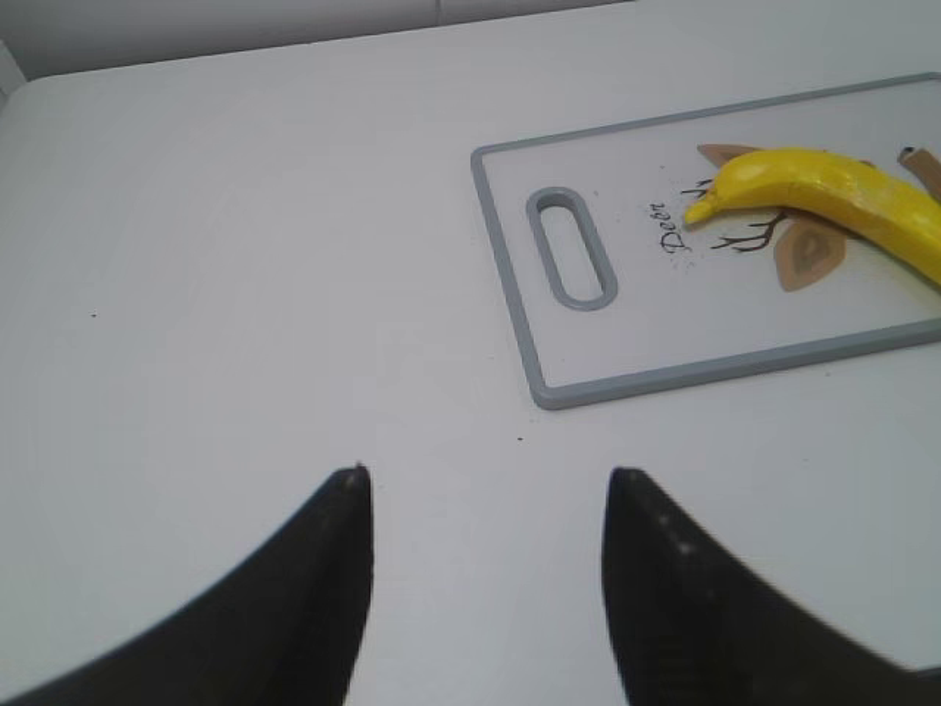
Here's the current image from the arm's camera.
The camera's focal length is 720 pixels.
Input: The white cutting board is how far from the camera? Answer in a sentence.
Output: It's about 41.7 cm away.
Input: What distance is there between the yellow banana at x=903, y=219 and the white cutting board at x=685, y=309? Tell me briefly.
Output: Straight line: 13.2 cm.
